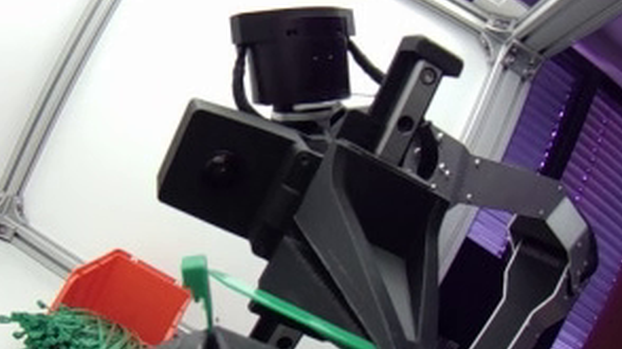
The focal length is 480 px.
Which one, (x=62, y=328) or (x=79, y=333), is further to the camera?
(x=79, y=333)

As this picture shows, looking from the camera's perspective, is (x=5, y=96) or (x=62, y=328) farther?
(x=5, y=96)

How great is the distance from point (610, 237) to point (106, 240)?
274.6cm

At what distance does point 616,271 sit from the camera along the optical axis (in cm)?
242.8

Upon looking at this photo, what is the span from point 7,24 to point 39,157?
0.960 ft

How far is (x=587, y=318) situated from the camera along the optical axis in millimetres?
2396

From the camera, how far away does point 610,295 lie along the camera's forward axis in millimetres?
2210

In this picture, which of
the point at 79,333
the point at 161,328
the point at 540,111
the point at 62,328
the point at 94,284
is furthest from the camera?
the point at 540,111

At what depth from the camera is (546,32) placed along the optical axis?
2.297 feet

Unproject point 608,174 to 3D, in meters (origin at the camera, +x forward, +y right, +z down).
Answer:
(2.490, 1.807, -0.037)

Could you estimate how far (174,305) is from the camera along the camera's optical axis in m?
0.675

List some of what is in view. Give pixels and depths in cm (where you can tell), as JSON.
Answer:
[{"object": "green cable tie", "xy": [343, 335]}, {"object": "red box", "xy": [127, 292], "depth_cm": 66.7}]

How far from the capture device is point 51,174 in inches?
31.98

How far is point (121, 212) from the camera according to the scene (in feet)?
2.665

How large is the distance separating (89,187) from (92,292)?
27.3 cm

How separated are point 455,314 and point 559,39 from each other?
1.295m

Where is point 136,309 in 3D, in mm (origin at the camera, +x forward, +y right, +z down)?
(660, -256, 203)

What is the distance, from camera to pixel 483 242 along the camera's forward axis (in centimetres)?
239.1
